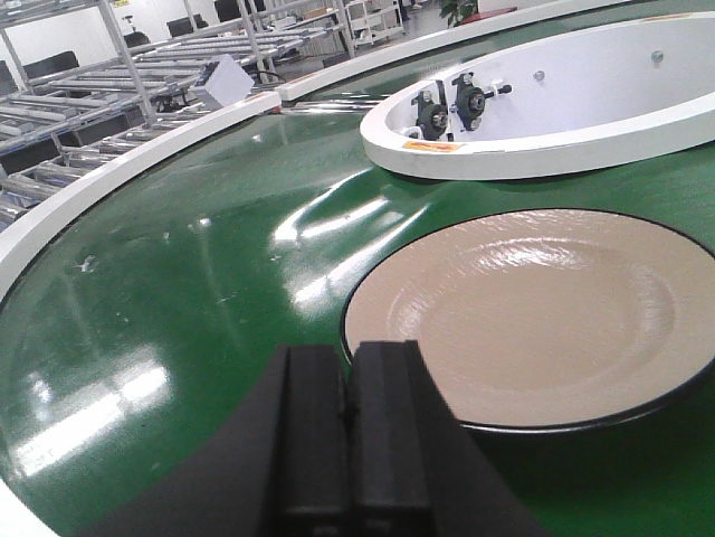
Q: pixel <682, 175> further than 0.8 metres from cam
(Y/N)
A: N
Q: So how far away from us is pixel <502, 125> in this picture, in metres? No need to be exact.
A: ~1.08 metres
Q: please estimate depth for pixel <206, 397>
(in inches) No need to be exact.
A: ~16 inches
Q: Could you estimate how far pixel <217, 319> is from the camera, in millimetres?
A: ~500 millimetres
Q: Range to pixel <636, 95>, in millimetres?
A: ~1010 millimetres
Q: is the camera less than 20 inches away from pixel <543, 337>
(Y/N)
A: Y
